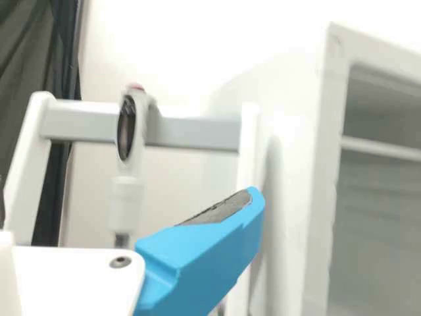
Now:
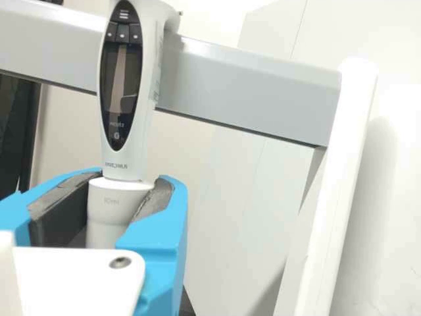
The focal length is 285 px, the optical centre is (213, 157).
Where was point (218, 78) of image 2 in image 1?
[179, 125]
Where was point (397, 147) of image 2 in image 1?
[282, 147]
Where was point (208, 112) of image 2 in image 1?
[175, 143]
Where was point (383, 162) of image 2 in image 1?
[279, 157]
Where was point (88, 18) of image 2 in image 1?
[110, 108]
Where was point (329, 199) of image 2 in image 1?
[244, 176]
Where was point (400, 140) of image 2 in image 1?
[283, 143]
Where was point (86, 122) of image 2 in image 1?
[103, 194]
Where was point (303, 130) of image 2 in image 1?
[226, 144]
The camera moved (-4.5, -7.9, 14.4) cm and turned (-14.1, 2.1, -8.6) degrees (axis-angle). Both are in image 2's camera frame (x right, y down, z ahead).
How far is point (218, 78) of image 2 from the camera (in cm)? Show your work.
In image 1: (179, 125)
Lens distortion: small
Corrected for the turn = (179, 125) rotated by (14.1, -2.1, 8.6) degrees = (177, 44)
Shift in x = 177 − 218 = -41 px
Pixels from centre = 177 − 213 = -36 px
Depth = (focal length × move right − pixels from centre × move ahead) / shift = (285 × (-4.5) − (-36) × 14.4) / (-41) = (-1282.5 − (-518.4)) / (-41) = -764.1 / (-41) = 18.6 cm
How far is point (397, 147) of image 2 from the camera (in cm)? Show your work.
In image 1: (282, 147)
Lens distortion: small
Corrected for the turn = (282, 147) rotated by (14.1, -2.1, 8.6) degrees = (279, 86)
Shift in x = 279 − 397 = -118 px
Pixels from centre = 279 − 213 = 66 px
Depth = (focal length × move right − pixels from centre × move ahead) / shift = (285 × (-4.5) − 66 × 14.4) / (-118) = (-1282.5 − 950.4) / (-118) = -2232.9 / (-118) = 18.9 cm
